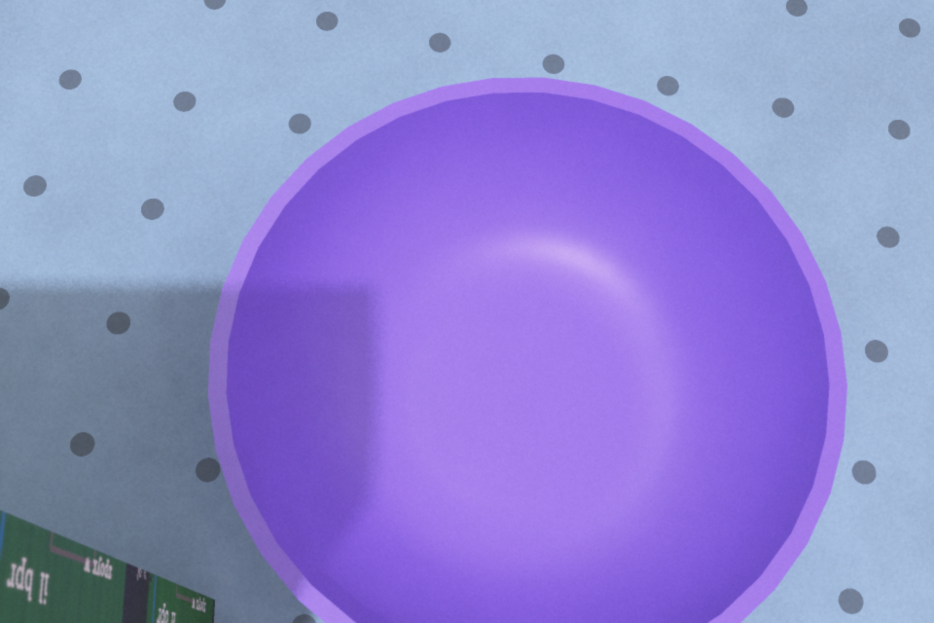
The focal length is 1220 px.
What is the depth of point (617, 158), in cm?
22.8
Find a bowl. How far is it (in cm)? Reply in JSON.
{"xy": [526, 368], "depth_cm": 23.2}
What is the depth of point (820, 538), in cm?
22.8
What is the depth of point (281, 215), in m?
0.212
